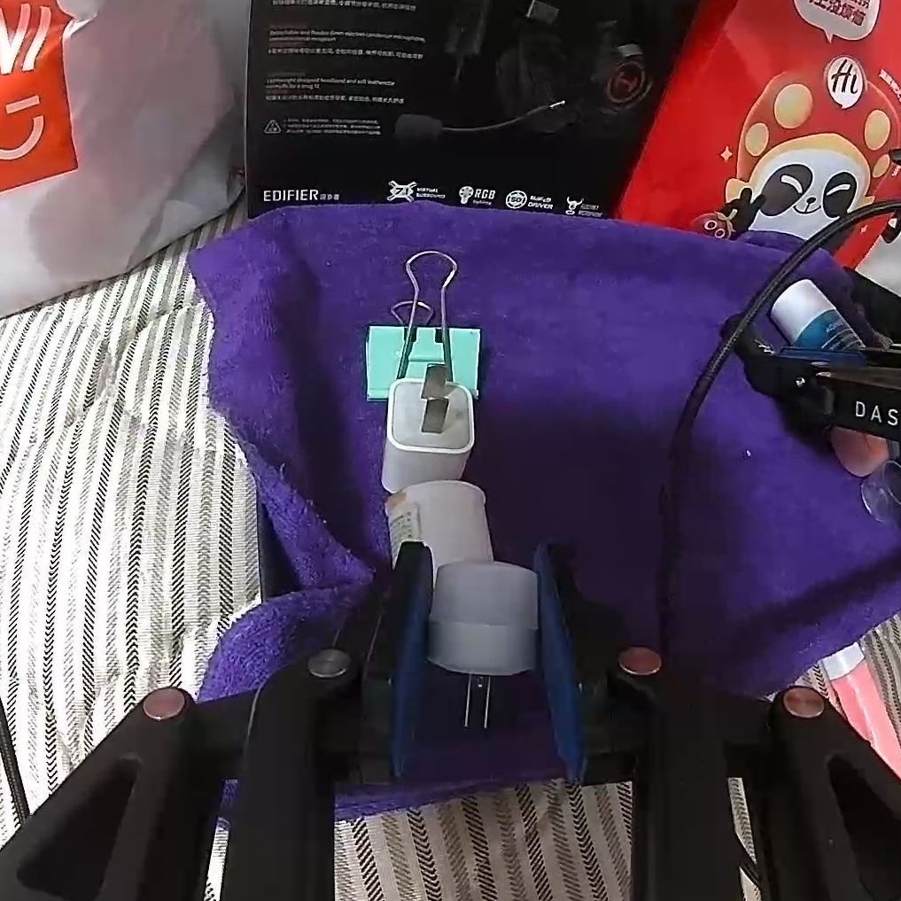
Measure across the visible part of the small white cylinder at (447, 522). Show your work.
Actual size ≈ 2.2 cm
Endpoints: (407, 529), (485, 516)
Size in pixels = √((485 - 407)² + (529 - 516)²) = 79 px
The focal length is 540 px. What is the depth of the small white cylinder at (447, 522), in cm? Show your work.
Distance from the camera = focal length × actual size / size in pixels = 540 × 2.2 / 79 = 15.0 cm
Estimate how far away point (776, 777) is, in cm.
5.3
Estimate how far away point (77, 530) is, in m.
0.144
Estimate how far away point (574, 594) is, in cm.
9.5
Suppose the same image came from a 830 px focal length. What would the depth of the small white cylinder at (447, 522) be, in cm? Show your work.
Distance from the camera = focal length × actual size / size in pixels = 830 × 2.2 / 79 = 23.1 cm
